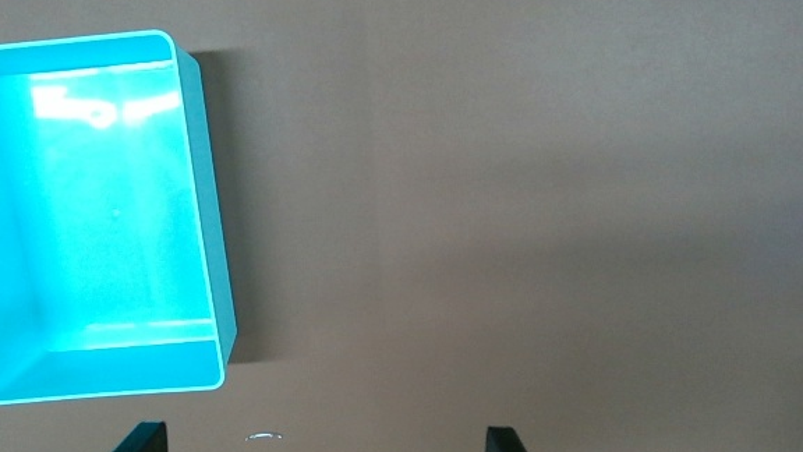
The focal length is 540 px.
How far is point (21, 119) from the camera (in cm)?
55.6
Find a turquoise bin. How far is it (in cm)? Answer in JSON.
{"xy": [60, 152], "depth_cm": 56.4}
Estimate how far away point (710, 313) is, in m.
0.607
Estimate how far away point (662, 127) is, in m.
0.559
